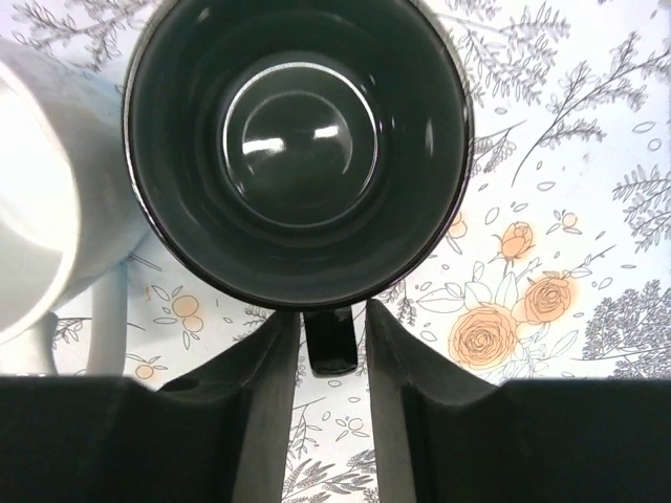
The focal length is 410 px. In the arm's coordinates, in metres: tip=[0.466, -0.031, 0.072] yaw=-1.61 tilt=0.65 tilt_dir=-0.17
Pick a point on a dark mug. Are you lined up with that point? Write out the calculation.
Dark mug: pixel (299, 130)
Where the gripper would land if it went straight down: (332, 308)
Gap right in the picture: about -0.011 m
Gap up in the picture: about 0.062 m
Picture right, in the arm's axes = (cos(yaw), sin(yaw)) = (cos(-1.61), sin(-1.61)) = (-0.039, -0.999)
Picture up, in the arm's axes = (-sin(yaw), cos(yaw)) = (0.999, -0.039)
Move = gap right * picture right + gap up * picture up = -0.011 * (-0.039, -0.999) + 0.062 * (0.999, -0.039) = (0.062, 0.009) m
New position = tip + move = (0.466, -0.031) + (0.062, 0.009) = (0.528, -0.022) m
Distance to move = sqrt(0.062^2 + 0.009^2) = 0.063 m
Lined up (within 0.02 m)? 0.063 >= 0.02, so no
